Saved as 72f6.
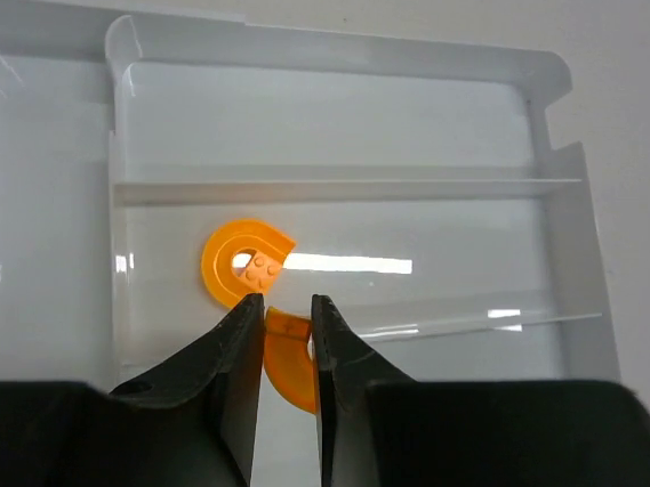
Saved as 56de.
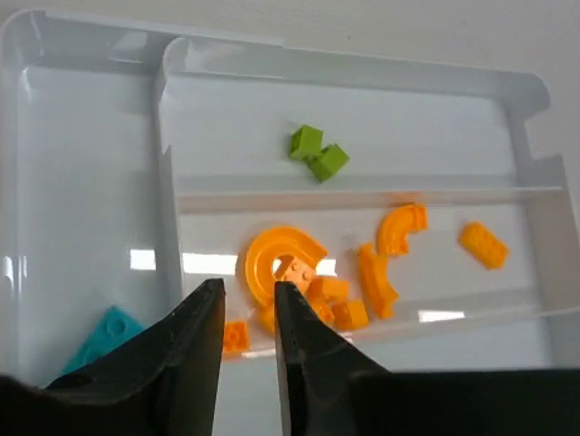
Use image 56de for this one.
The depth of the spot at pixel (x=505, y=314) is 330 mm.
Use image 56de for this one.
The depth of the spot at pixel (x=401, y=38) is 349 mm.
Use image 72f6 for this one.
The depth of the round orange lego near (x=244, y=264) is 228 mm.
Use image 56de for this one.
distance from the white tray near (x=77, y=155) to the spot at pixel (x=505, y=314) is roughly 282 mm
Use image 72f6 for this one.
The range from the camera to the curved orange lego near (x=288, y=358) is 146 mm.
